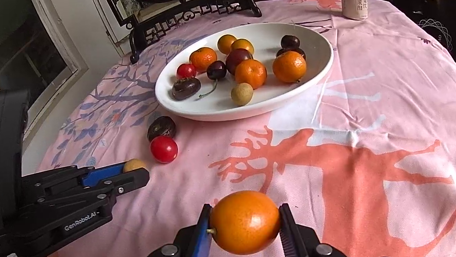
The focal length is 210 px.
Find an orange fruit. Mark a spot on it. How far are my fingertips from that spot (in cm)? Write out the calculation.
Where the fingertips would meet: at (249, 214), depth ≈ 12.9 cm
Orange fruit: at (244, 222), depth ≈ 10.0 cm
Ahead = object depth - fingertip depth = 10.0 - 12.9 = -2.9 cm
Right of the fingertips ≈ -0.3 cm
Down from the fingertips ≈ -0.5 cm
Distance = √(ahead² + right² + down²) = √((-2.9)² + (-0.3)² + (-0.5)²) = 3.0 cm
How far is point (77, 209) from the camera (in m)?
0.094
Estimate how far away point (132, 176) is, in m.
0.170
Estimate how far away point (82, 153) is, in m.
0.293
